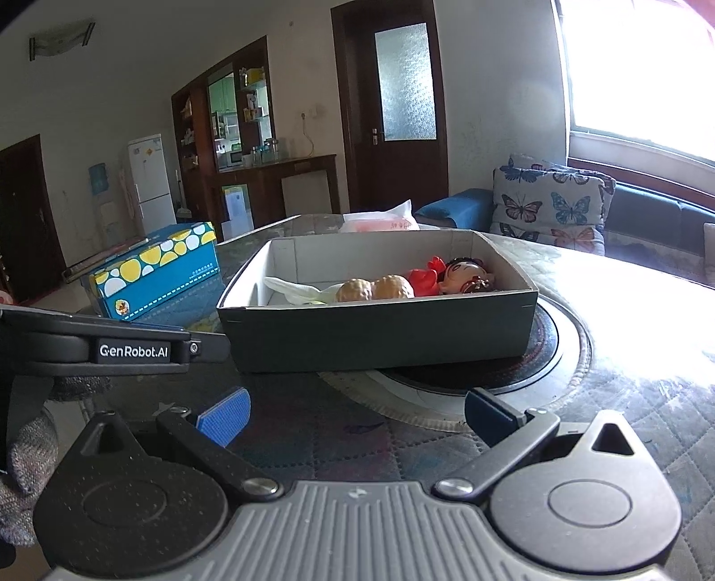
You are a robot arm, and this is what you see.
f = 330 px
Find out if the dark turntable disc seen at 549,352 is farther than 50 centimetres from the camera -> no
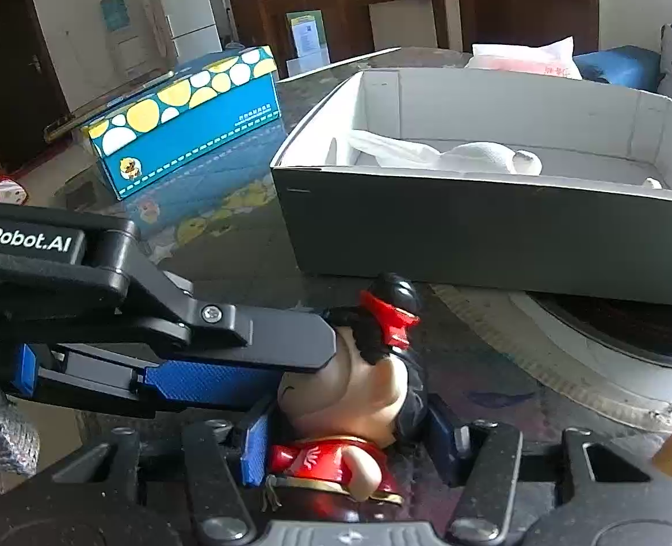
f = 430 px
Find out if the tabletop seen at 247,259 is farther than 40 centimetres from the camera -> no
